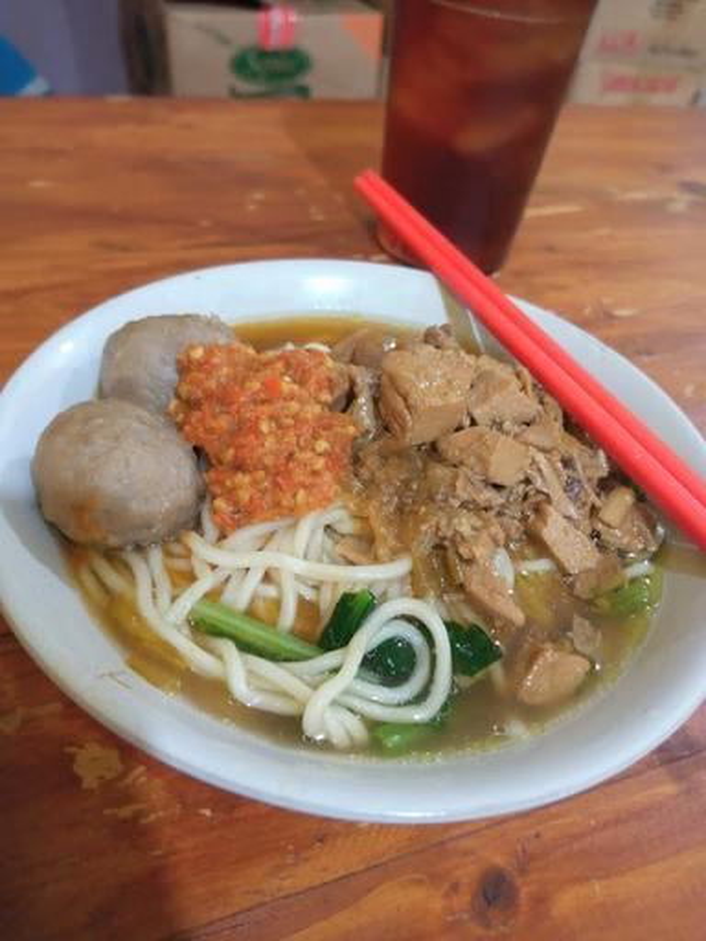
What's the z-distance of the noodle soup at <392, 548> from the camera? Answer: I'd say 30.6 centimeters.
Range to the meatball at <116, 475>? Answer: It's roughly 27.2 centimeters from the lens.
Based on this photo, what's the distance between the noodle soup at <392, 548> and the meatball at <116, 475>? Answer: Somewhere around 7.7 centimeters.
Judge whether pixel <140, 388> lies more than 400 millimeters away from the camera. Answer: No
